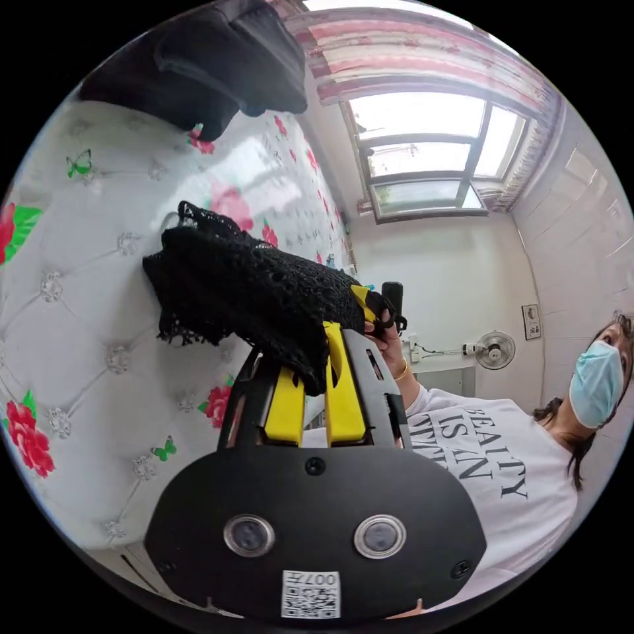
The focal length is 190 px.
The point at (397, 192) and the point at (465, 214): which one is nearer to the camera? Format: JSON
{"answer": "point at (465, 214)"}

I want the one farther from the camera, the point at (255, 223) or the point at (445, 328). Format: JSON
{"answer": "point at (445, 328)"}

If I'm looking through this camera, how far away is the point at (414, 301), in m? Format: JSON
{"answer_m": 2.31}

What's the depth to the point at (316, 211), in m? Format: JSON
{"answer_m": 1.20}

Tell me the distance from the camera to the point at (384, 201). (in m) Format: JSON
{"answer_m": 2.27}

